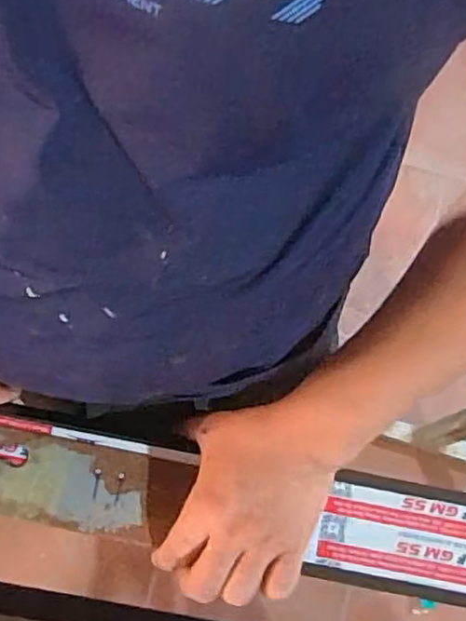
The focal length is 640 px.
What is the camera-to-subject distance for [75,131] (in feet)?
0.799

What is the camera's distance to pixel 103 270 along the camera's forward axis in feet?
0.934

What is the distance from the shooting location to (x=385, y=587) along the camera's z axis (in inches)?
18.54

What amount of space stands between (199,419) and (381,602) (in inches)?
43.09

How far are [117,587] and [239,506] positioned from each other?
948 mm

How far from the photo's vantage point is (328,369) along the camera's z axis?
0.439 metres

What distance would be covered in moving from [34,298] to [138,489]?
244 millimetres

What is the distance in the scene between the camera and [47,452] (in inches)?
19.15

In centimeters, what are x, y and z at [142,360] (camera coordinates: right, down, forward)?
(-4.9, 2.8, 34.1)

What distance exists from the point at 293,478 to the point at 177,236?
22.7cm

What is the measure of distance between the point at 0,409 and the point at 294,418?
23.9cm

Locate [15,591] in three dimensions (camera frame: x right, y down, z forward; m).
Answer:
(-0.180, 0.233, 0.490)

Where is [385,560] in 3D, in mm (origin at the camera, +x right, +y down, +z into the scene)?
(118, 195, 482)

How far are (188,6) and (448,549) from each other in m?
0.442

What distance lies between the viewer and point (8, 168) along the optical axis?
0.254 metres

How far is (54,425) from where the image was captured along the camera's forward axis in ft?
1.632

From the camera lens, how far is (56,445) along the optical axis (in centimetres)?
48.9

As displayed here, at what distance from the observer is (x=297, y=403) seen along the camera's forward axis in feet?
1.456
